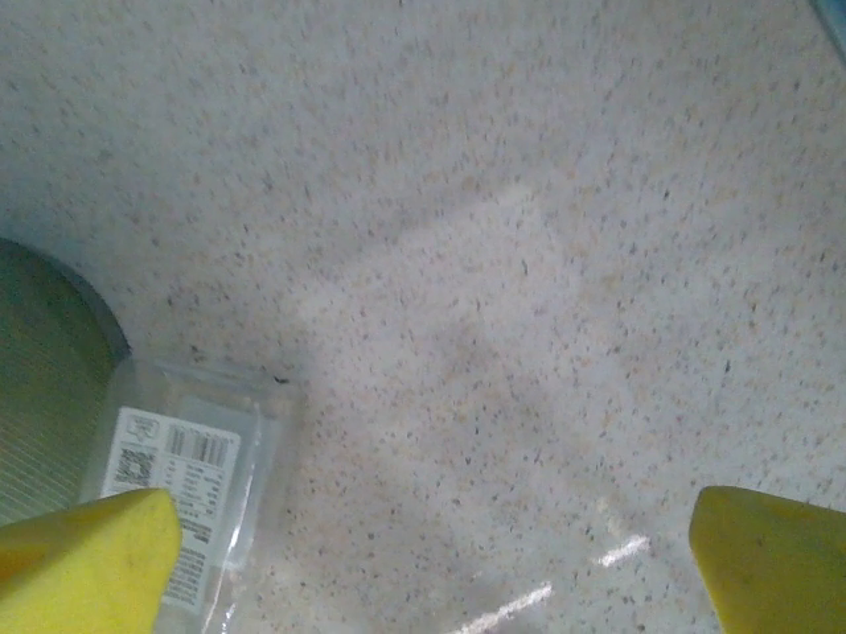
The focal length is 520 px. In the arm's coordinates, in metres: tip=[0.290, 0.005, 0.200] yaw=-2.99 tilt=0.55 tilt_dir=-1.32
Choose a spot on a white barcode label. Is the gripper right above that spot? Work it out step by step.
White barcode label: at (183, 456)
Where the gripper would land: (454, 417)
Error right in the picture ≈ -0.124 m
Error up in the picture ≈ -0.012 m
Picture right, in the arm's axes = (cos(yaw), sin(yaw)) = (cos(-2.99), sin(-2.99)) = (-0.989, -0.151)
Picture up, in the arm's axes = (-sin(yaw), cos(yaw)) = (0.151, -0.989)
Move = error right · picture right + error up · picture up = -0.124 · (-0.989, -0.151) + (-0.012) · (0.151, -0.989) = (0.121, 0.031) m
Target = tip + move = (0.290, 0.005) + (0.121, 0.031) = (0.411, 0.036) m
Distance to move = √(0.121² + 0.031²) = 0.125 m
Lined up (within 0.02 m)? 0.125 ≥ 0.02, so no
